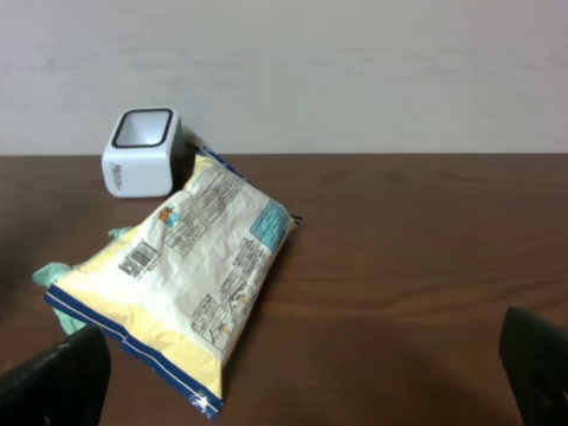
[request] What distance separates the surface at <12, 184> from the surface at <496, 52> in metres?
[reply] 0.711 m.
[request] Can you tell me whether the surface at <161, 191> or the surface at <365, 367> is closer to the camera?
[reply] The surface at <365, 367>.
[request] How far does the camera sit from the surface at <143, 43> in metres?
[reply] 0.547 m.
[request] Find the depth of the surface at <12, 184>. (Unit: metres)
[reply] 0.571 m.
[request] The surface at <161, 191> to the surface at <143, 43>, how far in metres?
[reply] 0.221 m.
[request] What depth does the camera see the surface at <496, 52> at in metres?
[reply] 0.507 m.
